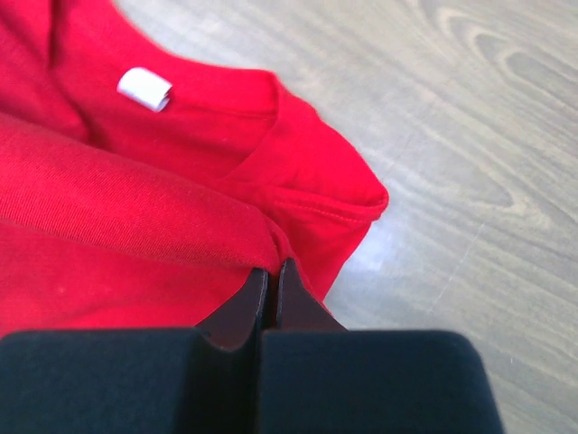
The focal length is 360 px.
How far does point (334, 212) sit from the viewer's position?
0.197m

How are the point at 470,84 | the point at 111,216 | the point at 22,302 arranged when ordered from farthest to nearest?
the point at 470,84 → the point at 22,302 → the point at 111,216

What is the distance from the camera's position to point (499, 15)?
215mm

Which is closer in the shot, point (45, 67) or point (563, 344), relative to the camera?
point (45, 67)

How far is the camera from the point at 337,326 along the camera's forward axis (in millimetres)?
78

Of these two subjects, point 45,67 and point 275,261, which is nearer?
point 275,261

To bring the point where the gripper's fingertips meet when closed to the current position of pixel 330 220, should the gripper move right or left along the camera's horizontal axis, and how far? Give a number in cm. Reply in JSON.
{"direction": "right", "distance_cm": 2.8}

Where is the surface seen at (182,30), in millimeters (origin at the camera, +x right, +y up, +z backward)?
(-66, 114, -213)

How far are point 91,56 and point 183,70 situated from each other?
56 mm

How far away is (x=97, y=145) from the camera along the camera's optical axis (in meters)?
0.205

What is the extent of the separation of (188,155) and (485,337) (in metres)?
0.219

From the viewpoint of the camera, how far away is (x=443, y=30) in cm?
21.5

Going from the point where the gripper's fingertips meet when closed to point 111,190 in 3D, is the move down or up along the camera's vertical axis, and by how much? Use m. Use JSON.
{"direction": "up", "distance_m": 0.030}

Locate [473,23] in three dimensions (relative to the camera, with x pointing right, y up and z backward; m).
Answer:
(0.112, 0.120, -0.215)

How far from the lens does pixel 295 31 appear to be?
0.214 meters

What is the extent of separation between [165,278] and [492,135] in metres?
0.211

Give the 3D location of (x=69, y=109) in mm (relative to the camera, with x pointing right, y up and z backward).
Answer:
(-128, 63, -202)

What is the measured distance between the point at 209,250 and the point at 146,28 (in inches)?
6.29

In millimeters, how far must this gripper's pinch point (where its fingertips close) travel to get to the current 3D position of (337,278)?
84

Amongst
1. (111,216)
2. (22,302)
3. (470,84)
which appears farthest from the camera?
(470,84)

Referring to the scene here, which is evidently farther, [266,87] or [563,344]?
[563,344]

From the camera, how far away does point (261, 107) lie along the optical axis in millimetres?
207

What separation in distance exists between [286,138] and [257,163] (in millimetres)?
22

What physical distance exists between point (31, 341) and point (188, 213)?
10.4 cm

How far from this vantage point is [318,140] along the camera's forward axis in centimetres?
20.5

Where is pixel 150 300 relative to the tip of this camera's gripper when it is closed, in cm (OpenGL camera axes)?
(-6.7, -2.3, -3.4)

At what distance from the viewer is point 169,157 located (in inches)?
8.17
